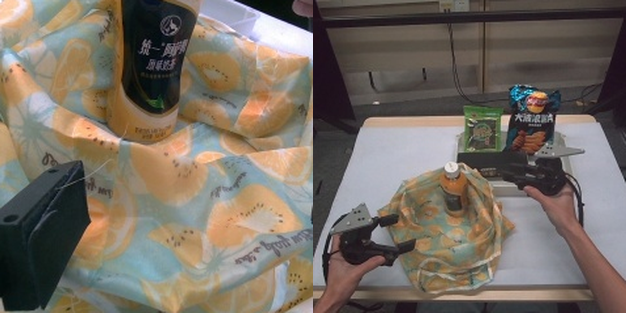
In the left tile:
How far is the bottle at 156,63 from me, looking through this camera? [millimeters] 184 mm
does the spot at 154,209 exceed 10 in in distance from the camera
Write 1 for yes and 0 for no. 0
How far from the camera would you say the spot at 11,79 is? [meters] 0.122 m
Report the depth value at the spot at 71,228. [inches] 3.4 in
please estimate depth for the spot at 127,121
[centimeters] 21.8 cm
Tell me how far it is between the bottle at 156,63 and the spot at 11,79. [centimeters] 9.1 cm
